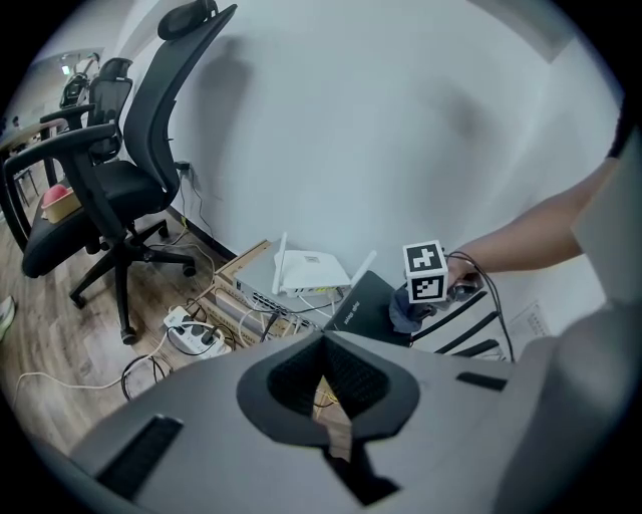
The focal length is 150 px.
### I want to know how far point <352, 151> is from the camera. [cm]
34.1

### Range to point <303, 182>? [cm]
42.4

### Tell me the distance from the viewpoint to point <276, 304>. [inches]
11.6

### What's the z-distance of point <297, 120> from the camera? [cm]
33.4

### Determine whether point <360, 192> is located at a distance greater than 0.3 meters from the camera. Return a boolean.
true

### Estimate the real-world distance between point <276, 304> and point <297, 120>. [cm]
47.6

